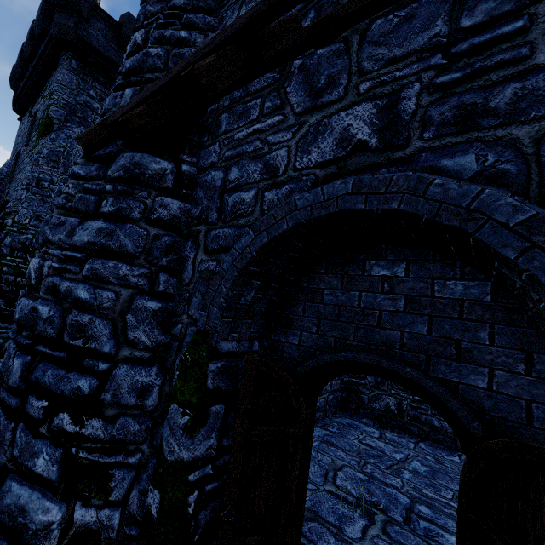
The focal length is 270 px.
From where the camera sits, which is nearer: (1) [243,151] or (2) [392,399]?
(1) [243,151]

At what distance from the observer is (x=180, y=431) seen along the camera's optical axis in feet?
9.09

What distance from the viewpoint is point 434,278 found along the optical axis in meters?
2.70

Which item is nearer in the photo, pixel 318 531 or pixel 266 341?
pixel 266 341

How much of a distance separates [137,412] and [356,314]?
2.80 metres

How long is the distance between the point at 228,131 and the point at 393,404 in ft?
30.6

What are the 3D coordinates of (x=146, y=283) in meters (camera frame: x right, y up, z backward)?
(-1.63, -0.14, -3.52)

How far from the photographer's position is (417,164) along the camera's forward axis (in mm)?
2023

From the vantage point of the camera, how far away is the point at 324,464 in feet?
19.9

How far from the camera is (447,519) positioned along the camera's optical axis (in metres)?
4.87

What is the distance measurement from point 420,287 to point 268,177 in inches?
76.7

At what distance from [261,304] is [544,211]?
2614 mm

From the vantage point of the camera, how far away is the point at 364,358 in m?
2.84

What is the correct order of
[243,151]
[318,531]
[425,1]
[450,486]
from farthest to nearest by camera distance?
[450,486]
[318,531]
[243,151]
[425,1]

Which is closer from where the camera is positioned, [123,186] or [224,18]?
[123,186]

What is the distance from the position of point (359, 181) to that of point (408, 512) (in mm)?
5985

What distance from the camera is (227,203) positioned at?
330 cm

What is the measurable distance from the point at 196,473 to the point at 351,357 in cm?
202

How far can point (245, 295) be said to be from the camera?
3.12m

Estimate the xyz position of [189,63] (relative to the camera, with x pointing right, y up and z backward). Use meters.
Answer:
(-0.70, 1.77, -2.31)

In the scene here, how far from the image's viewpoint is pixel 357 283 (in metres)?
3.17

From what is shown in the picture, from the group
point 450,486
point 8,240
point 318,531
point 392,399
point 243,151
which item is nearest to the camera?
point 243,151

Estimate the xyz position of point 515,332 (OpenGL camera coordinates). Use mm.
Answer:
(2025, -500, -2270)
